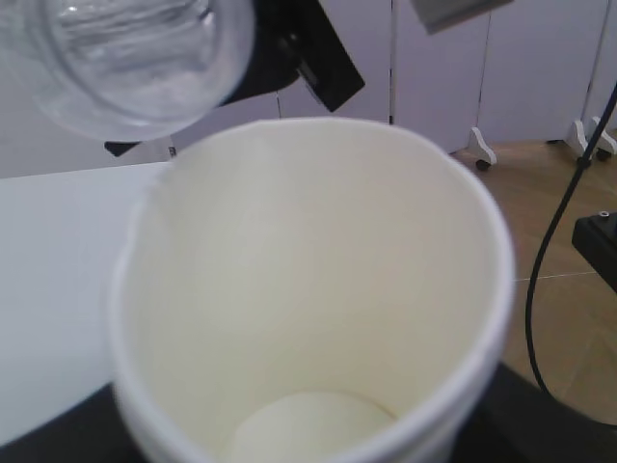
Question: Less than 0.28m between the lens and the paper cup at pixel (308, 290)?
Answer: yep

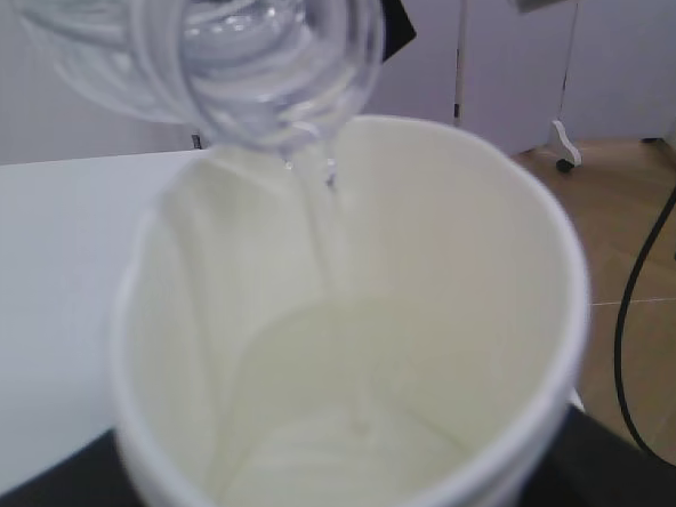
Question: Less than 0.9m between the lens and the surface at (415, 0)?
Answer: nope

